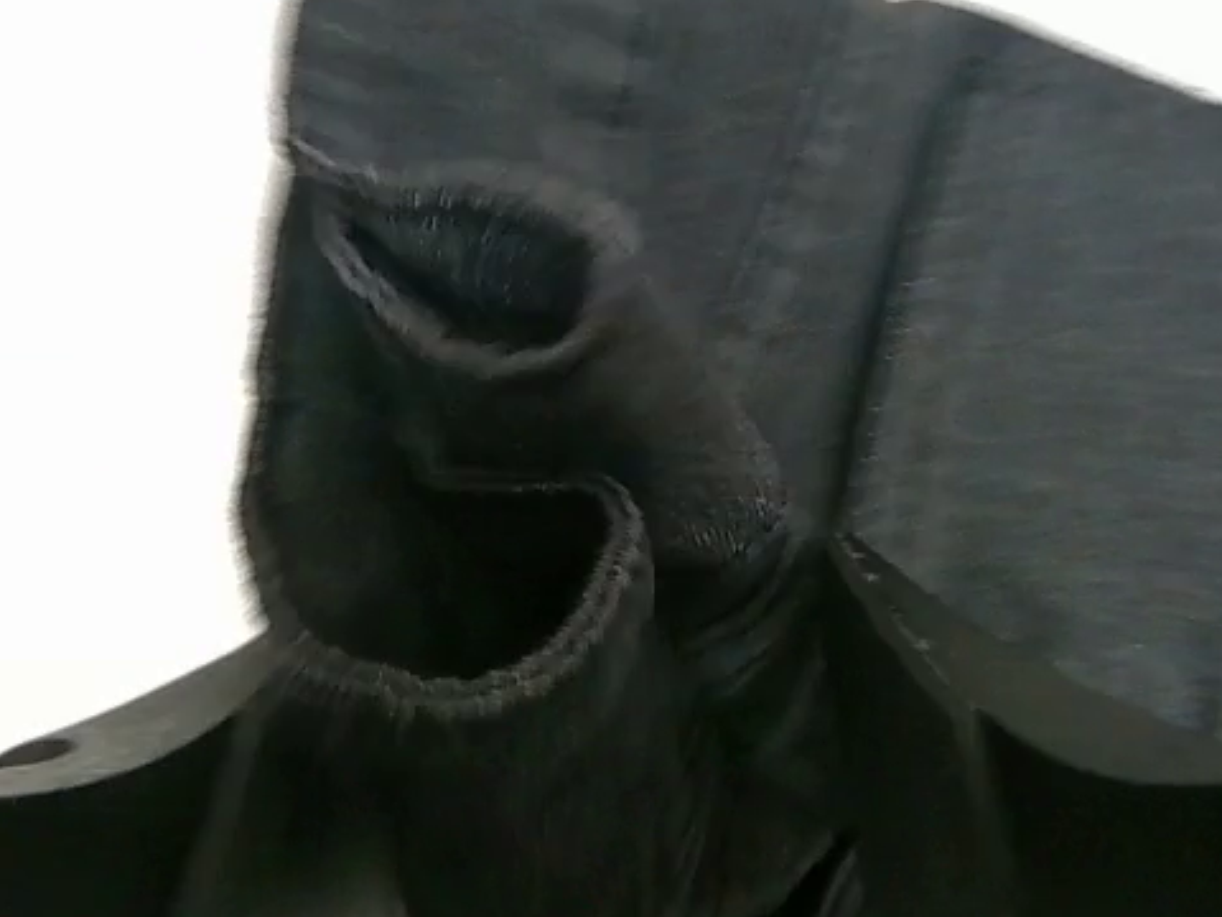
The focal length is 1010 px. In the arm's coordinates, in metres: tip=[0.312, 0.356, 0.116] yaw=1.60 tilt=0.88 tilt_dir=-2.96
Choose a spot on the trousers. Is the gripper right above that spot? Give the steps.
Trousers: pixel (1073, 373)
Where the gripper would land: (714, 507)
Offset right in the image ≈ 0.070 m
Offset up in the image ≈ 0.027 m
Image right, in the arm's axes = (cos(yaw), sin(yaw)) = (cos(1.60), sin(1.60)) = (-0.029, 1.000)
Image up, in the arm's axes = (-sin(yaw), cos(yaw)) = (-1.000, -0.029)
Move = offset right × image right + offset up × image up = 0.070 × (-0.029, 1.000) + 0.027 × (-1.000, -0.029) = (-0.029, 0.069) m
New position = tip + move = (0.312, 0.356) + (-0.029, 0.069) = (0.283, 0.425) m
Distance to move = √((-0.029)² + 0.069²) = 0.075 m
Lined up (within 0.02 m)? 0.075 ≥ 0.02, so no
